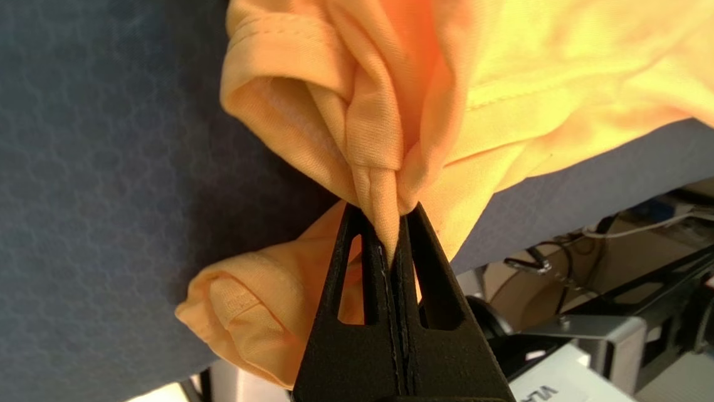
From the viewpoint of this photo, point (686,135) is 11.9 in away.
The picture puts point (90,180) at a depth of 4.2 in.
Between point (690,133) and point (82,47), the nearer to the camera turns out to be point (82,47).
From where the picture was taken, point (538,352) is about 16.1 in away.
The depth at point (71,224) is 4.3 in.
